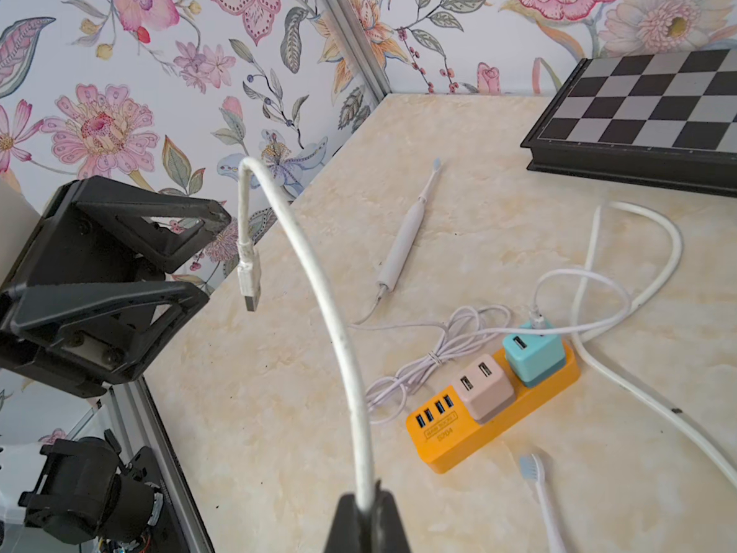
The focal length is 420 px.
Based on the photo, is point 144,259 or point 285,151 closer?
point 144,259

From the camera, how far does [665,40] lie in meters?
0.487

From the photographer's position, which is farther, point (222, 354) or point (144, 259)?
point (222, 354)

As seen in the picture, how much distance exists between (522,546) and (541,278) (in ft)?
0.782

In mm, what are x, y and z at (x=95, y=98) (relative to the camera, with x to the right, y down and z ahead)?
(-420, -253, 638)

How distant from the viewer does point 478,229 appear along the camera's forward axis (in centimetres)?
53.3

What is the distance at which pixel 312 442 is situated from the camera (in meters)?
0.471

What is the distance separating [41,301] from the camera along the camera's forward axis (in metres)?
0.181

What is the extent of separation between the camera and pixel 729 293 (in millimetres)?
350

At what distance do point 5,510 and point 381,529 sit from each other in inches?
20.00

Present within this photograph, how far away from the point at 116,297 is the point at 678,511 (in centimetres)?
37.0

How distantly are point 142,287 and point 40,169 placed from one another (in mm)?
607

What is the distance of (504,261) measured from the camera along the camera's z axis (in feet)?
1.588

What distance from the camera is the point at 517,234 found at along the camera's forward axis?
498 millimetres

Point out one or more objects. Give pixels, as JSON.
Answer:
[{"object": "white cable", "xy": [335, 328]}]

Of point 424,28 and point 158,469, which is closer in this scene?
point 158,469

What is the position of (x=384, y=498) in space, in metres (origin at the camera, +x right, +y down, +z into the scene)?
(0.003, 0.045, 0.090)

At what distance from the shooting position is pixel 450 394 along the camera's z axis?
1.265ft
